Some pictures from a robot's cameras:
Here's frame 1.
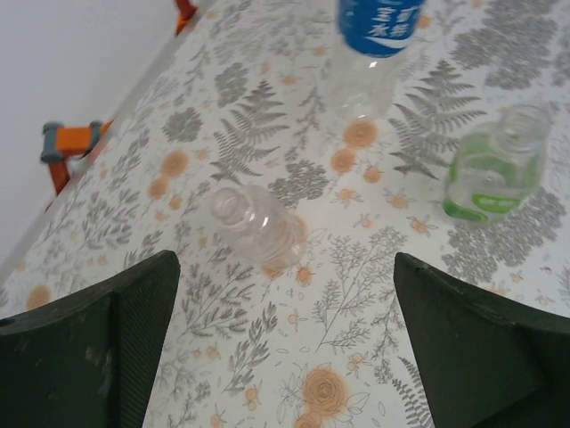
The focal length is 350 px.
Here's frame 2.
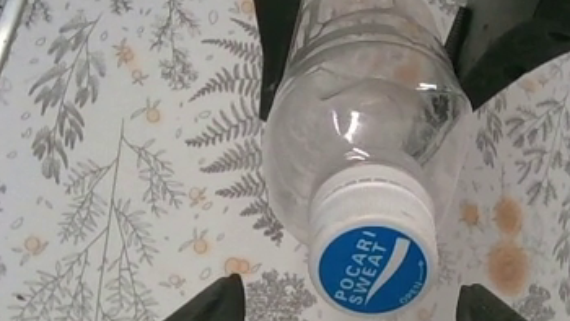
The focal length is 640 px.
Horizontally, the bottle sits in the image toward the right.
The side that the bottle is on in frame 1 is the right.
